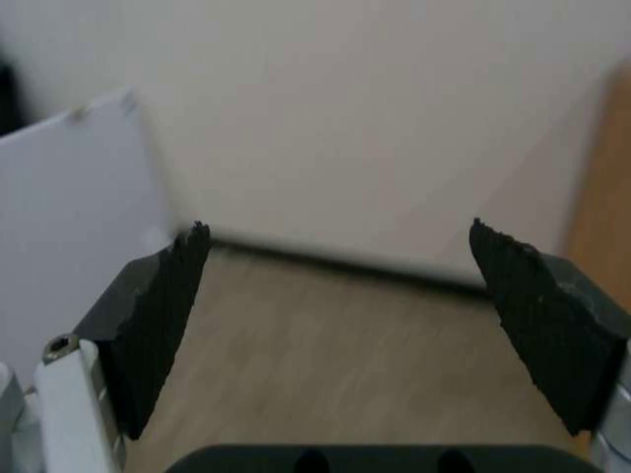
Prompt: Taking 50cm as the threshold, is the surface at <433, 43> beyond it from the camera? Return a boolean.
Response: True

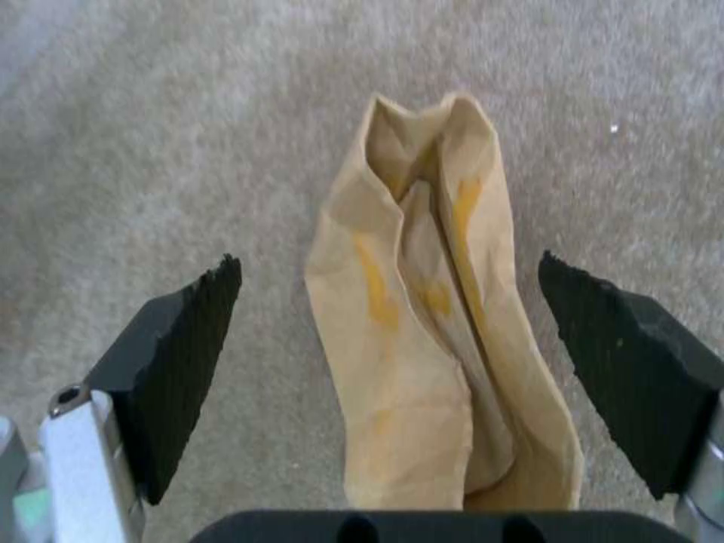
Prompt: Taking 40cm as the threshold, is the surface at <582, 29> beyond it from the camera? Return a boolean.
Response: False

